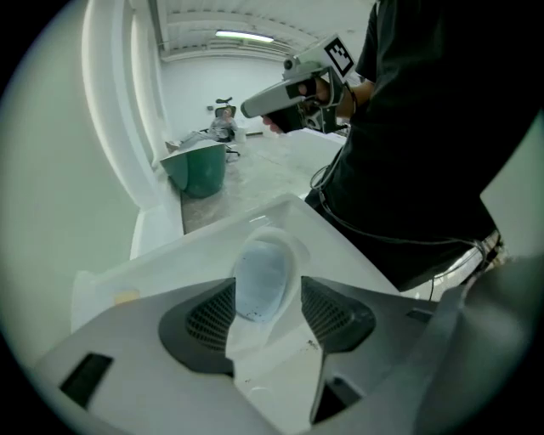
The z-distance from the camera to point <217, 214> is 132 cm.
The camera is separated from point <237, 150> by 246 cm.
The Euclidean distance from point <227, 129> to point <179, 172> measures 169 cm.
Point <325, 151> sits 162 cm from the camera.
